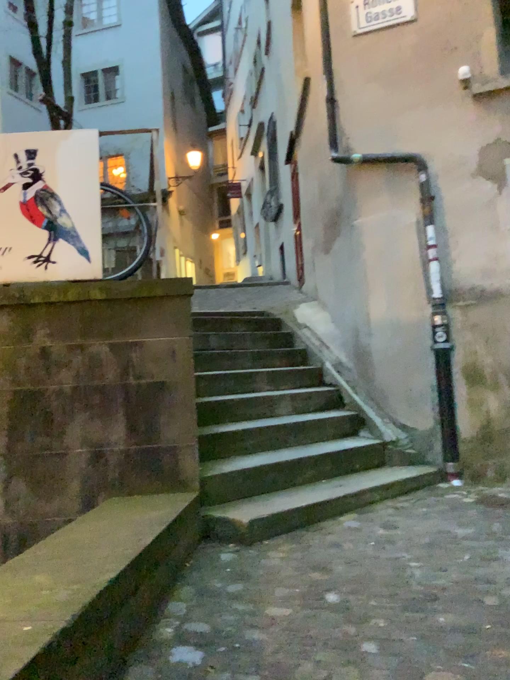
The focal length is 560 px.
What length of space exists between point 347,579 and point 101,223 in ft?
7.69

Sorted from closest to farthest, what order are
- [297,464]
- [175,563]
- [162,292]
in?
[175,563]
[162,292]
[297,464]

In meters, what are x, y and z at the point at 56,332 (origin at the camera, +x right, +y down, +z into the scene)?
(-1.11, 0.00, 3.13)

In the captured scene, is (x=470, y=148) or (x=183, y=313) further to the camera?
(x=470, y=148)

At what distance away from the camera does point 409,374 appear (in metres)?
4.20

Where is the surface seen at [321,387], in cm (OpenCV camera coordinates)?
(56, 46, 467)

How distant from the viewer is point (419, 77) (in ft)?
14.3

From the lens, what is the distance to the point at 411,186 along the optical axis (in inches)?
171

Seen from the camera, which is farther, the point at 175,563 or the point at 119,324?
the point at 119,324

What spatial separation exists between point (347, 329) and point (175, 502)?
8.64ft

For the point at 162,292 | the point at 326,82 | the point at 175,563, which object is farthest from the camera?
the point at 326,82

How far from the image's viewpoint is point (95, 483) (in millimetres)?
3057

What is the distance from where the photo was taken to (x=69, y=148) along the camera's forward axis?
3.29m

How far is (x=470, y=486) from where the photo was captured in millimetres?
3641

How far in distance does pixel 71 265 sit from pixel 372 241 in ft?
7.84

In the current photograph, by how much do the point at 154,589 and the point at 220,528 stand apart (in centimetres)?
79

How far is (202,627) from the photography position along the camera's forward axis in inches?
81.6

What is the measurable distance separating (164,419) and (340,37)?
3498mm

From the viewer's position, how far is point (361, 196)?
4.60 meters

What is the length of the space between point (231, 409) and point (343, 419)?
2.80 ft

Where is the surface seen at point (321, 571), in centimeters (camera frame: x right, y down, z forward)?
(30, 107, 250)

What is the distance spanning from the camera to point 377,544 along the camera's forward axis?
2764 millimetres

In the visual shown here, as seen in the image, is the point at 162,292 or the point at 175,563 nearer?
the point at 175,563
